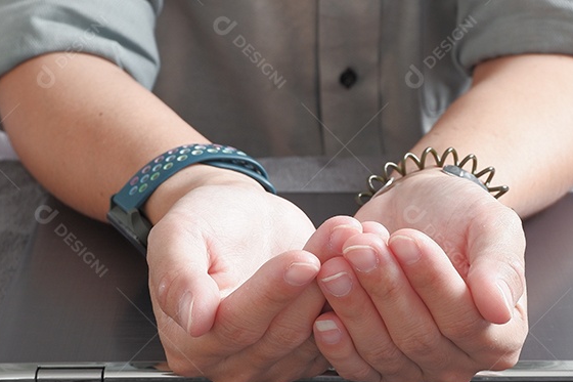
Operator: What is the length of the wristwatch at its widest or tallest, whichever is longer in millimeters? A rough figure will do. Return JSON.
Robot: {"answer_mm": 73}
